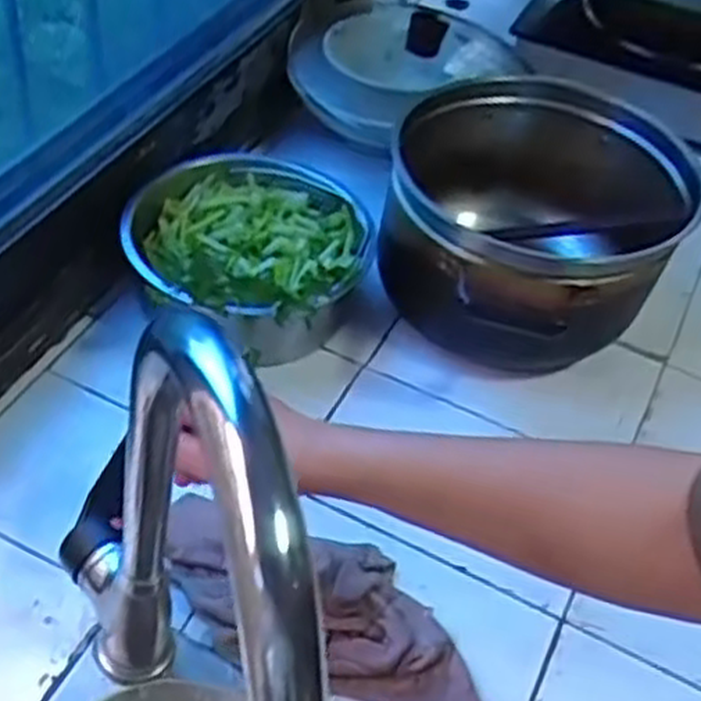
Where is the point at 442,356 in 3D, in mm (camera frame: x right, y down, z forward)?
(74, 9, 778)

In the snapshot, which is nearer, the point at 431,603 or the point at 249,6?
the point at 431,603

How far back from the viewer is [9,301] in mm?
655

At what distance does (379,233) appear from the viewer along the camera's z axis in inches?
30.26

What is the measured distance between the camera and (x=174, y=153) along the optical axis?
799 mm

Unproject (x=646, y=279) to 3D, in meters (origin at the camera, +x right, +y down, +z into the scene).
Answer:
(0.221, -0.048, 0.738)

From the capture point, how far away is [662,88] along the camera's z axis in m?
0.973

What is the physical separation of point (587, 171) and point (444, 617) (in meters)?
0.421

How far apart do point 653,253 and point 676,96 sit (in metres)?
0.334

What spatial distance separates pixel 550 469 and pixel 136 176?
0.461 m

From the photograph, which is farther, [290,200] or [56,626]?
[290,200]

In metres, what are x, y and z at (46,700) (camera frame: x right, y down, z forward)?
(-0.191, 0.220, 0.514)

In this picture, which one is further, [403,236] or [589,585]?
[403,236]

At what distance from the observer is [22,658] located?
531mm

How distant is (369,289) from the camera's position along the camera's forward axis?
78.0cm

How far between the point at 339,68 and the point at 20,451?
0.480 metres

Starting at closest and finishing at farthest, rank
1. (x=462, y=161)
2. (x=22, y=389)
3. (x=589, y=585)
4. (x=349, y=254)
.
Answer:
(x=589, y=585) → (x=22, y=389) → (x=349, y=254) → (x=462, y=161)

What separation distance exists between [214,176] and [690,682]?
54.5 cm

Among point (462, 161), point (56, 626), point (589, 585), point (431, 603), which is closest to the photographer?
point (589, 585)

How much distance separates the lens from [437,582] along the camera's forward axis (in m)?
0.625

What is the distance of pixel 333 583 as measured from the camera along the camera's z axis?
0.576 meters

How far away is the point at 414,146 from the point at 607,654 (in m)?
0.461

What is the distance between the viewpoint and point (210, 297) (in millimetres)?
660
